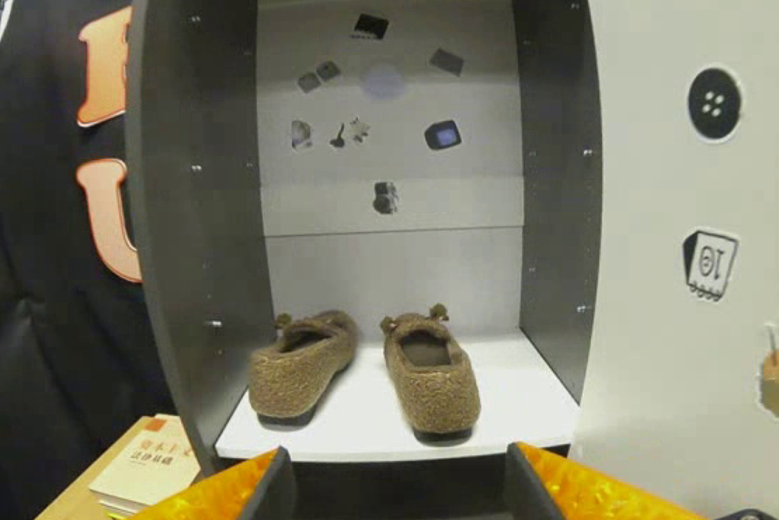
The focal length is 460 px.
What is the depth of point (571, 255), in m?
0.405
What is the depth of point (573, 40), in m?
0.345
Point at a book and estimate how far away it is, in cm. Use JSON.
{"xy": [153, 468], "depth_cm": 53.5}
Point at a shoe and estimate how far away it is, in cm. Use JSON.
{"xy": [421, 346], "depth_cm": 47.4}
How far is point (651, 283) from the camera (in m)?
0.250
